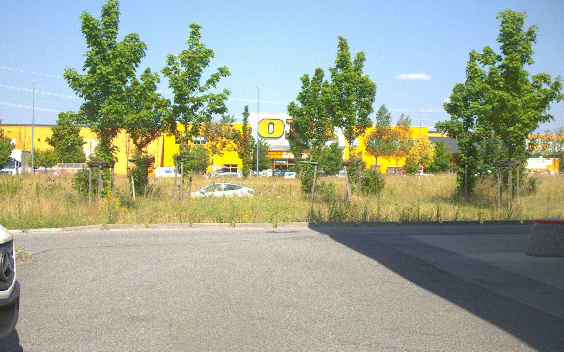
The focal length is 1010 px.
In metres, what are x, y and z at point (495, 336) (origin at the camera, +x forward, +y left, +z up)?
(9.15, -1.96, -1.49)

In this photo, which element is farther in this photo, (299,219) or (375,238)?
(299,219)

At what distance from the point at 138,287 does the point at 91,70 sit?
19214 mm

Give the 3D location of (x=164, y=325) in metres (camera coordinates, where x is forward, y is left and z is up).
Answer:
(9.59, 1.10, -1.45)

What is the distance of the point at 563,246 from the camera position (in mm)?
16759

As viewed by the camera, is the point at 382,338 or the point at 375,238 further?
the point at 375,238

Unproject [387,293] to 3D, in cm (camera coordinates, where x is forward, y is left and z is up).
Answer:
(1225, -130, -147)

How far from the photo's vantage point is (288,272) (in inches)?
576

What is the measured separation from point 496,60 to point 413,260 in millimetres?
17270

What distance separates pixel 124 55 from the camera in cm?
3074

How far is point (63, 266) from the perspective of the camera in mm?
15550

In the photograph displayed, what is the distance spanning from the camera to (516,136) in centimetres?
3518

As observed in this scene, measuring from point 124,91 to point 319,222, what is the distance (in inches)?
298

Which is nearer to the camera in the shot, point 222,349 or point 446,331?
point 222,349

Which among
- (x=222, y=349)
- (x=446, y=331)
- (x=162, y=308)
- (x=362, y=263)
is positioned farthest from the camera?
(x=362, y=263)

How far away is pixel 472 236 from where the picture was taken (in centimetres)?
2226

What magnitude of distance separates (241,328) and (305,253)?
27.8ft

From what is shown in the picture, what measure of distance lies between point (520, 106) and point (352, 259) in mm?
16074

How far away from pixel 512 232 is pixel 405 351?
1544cm

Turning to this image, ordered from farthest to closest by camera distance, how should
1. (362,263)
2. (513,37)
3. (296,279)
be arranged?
(513,37) > (362,263) > (296,279)

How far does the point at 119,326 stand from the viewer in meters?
9.55

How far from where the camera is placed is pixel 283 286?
1304 cm

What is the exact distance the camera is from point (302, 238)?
71.5ft
